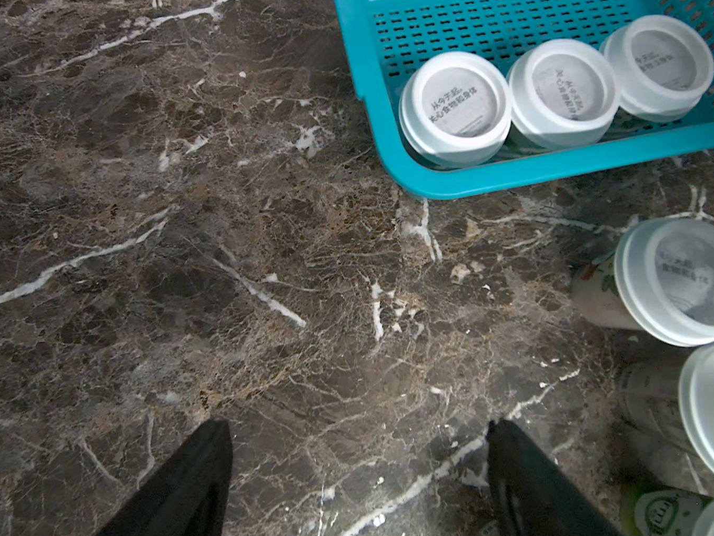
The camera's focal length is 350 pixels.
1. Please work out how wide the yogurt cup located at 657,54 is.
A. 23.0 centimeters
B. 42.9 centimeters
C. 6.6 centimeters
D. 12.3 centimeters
C. 6.6 centimeters
